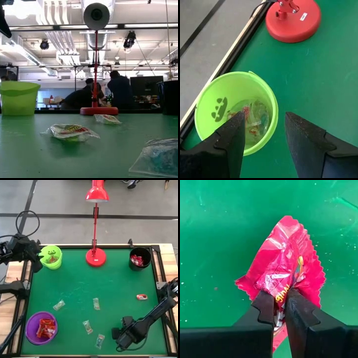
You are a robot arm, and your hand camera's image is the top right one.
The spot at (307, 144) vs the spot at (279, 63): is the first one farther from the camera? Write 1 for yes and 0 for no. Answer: 0
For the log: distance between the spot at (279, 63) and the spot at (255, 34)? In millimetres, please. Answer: The estimated distance from the spot at (255, 34) to the spot at (279, 63) is 123 millimetres.
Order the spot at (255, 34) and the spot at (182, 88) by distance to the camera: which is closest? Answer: Between the spot at (255, 34) and the spot at (182, 88), the one closer to the camera is the spot at (255, 34).
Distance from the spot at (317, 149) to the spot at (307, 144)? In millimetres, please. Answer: From the spot at (307, 144) to the spot at (317, 149) it is 8 millimetres.
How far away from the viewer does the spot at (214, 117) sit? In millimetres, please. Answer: The z-distance from the camera to the spot at (214, 117) is 335 millimetres.
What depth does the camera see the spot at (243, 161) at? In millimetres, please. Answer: The camera's distance to the spot at (243, 161) comes out to 351 millimetres.
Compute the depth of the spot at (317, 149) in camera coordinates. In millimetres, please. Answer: The z-distance from the camera to the spot at (317, 149) is 67 millimetres.
